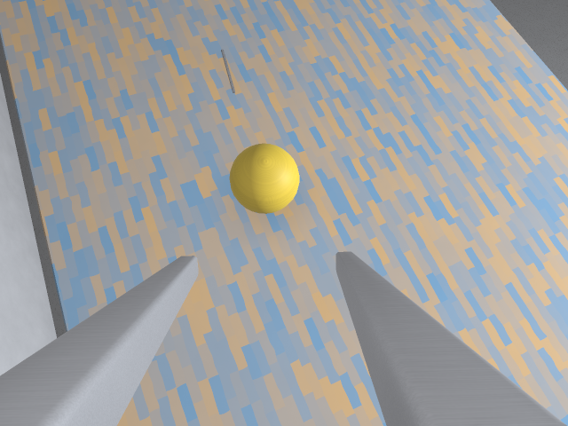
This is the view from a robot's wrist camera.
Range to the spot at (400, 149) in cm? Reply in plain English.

Close to 41.2 centimetres.

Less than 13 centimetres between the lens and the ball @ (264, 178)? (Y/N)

N.

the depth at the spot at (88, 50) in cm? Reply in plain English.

43.6 centimetres, roughly.

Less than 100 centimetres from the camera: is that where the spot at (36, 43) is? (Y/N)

Y.

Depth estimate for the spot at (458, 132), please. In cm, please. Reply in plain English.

I'd say 42.6 centimetres.

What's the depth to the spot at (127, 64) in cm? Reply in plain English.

Maybe 43.1 centimetres.

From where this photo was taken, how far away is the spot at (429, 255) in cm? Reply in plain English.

It's about 36.6 centimetres away.

